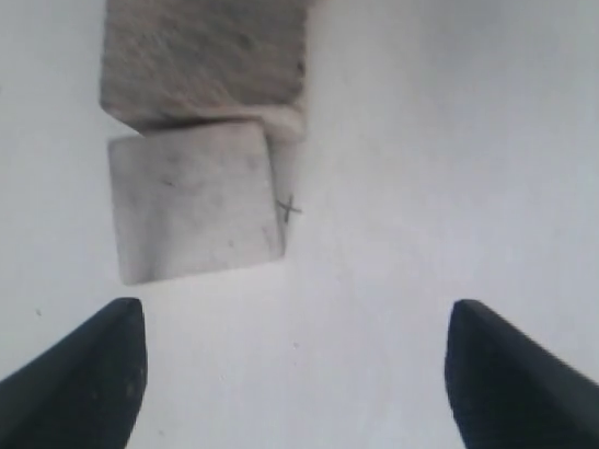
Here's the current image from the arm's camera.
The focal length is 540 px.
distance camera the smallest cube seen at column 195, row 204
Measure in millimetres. I'd estimate 134 millimeters.
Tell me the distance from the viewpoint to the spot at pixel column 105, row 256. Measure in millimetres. 174 millimeters from the camera.
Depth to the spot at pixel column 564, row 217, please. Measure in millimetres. About 171 millimeters.
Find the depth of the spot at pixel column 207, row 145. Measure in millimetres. It's 134 millimeters away.
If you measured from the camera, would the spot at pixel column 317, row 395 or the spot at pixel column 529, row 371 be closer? Looks like the spot at pixel column 529, row 371.
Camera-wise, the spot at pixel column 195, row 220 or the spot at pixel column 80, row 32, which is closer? The nearer one is the spot at pixel column 195, row 220.
